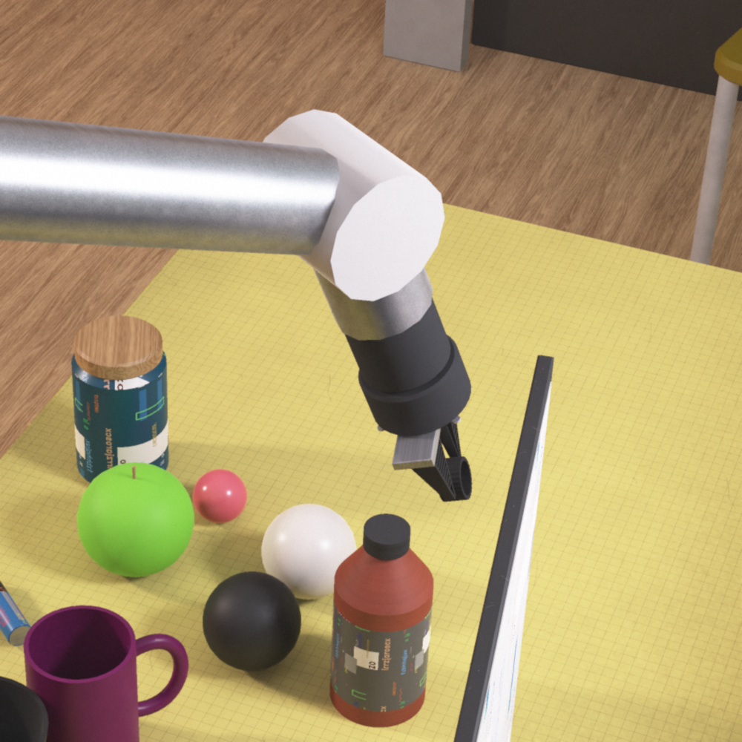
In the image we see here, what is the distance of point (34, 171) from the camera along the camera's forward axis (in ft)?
2.885

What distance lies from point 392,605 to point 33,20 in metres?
2.610

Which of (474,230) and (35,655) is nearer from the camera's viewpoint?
(35,655)

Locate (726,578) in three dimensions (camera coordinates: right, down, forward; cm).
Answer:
(25.7, 15.0, 151.0)

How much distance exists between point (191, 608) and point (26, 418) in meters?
1.388

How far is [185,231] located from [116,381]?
21.96 inches

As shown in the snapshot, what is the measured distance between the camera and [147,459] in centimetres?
154.4

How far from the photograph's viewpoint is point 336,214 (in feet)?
3.305

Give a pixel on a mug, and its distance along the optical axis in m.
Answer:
(90, 655), 1.343 m

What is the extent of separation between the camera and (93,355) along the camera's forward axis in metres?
1.494

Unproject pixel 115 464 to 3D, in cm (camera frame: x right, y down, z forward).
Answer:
(-18.9, 6.9, 153.7)

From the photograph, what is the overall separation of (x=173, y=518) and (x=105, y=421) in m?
0.108

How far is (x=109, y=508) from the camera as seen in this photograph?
4.727 ft

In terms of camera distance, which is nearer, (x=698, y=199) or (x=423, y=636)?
(x=423, y=636)

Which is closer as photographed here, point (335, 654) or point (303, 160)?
point (303, 160)

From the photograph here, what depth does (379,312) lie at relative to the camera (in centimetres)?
106.7

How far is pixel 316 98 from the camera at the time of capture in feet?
11.628

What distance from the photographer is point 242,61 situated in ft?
11.935
